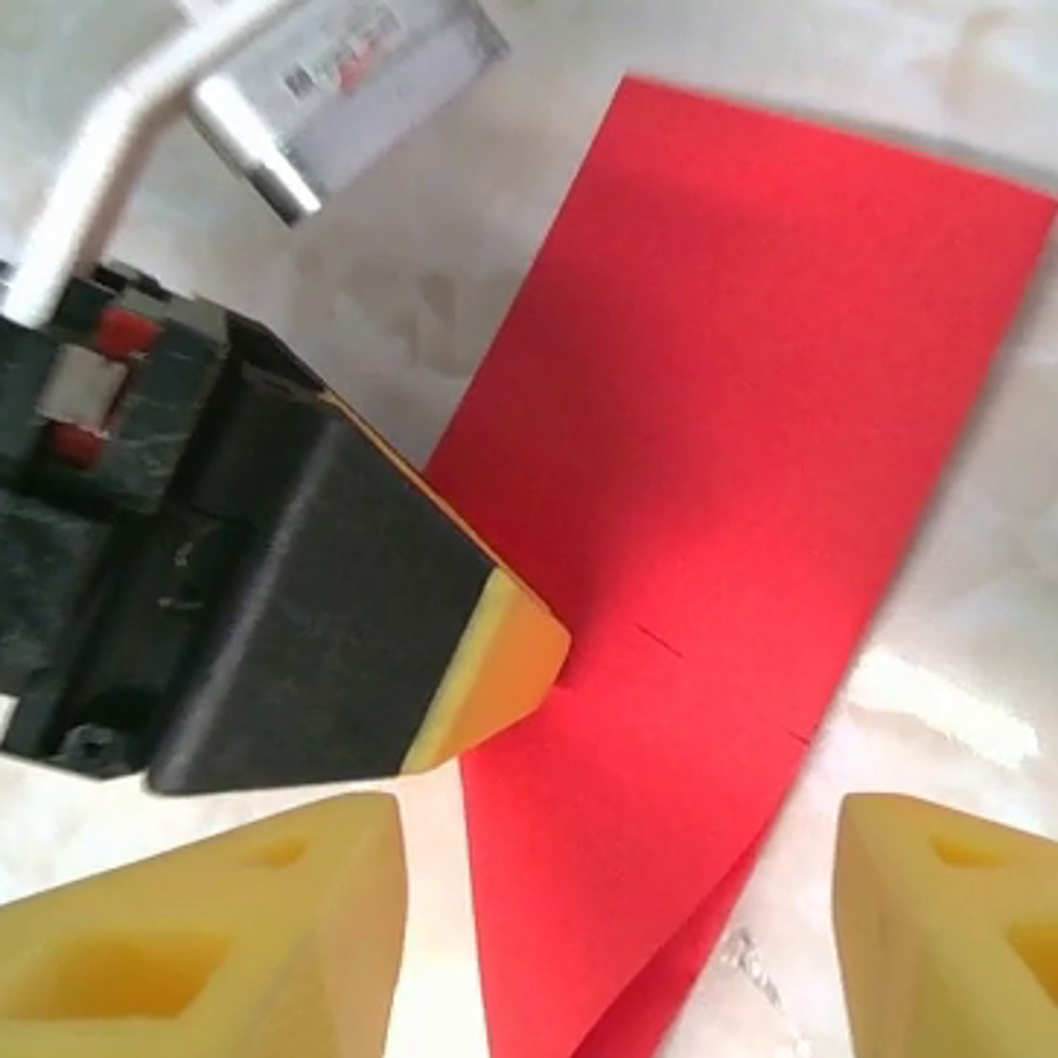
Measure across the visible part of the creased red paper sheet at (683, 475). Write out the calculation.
Real size ≈ 15.7 cm
Endpoints: (476, 902), (848, 137)
Size in the image = √((848 - 476)² + (902 - 137)²) = 851 px
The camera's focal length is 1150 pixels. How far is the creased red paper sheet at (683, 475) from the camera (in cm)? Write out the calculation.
Distance from the camera = focal length · real size / size in the image = 1150 · 15.7 / 851 = 21.2 cm
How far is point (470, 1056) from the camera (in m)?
0.20
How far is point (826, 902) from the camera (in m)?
0.18
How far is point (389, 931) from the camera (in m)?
0.09
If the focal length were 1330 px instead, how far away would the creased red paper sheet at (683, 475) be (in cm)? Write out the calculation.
Distance from the camera = focal length · real size / size in the image = 1330 · 15.7 / 851 = 24.5 cm
